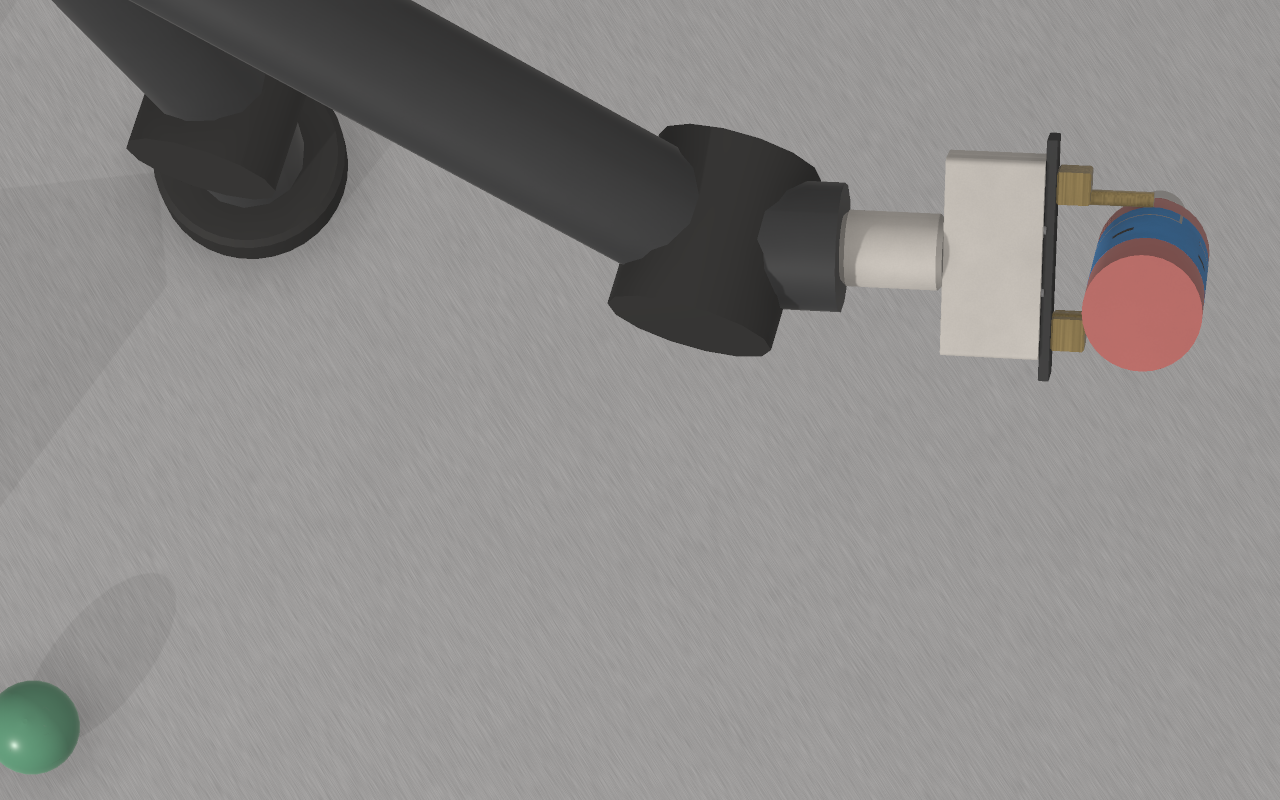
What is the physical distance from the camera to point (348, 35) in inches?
72.03

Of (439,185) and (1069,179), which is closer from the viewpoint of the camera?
(1069,179)

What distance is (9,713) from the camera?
2140 mm

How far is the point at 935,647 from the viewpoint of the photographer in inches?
86.88

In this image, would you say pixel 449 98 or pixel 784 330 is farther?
pixel 784 330

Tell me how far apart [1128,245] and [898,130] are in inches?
19.04

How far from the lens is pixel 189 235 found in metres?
2.252

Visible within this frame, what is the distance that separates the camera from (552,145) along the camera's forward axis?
187.0 cm

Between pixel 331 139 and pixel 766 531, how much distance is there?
0.366 meters

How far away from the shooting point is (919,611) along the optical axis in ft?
7.256

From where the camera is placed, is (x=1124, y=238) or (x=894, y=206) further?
(x=894, y=206)

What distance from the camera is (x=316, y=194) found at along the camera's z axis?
7.318ft

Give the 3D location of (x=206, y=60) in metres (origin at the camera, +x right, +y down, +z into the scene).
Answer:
(-0.243, -0.190, 2.002)

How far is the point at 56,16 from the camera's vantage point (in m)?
2.291

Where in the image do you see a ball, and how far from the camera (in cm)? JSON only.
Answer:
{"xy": [36, 727], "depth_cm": 213.6}

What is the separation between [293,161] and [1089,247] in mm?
504

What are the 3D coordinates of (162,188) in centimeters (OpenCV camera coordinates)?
(-29.8, -13.2, 223.2)

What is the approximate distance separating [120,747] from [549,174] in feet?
1.744
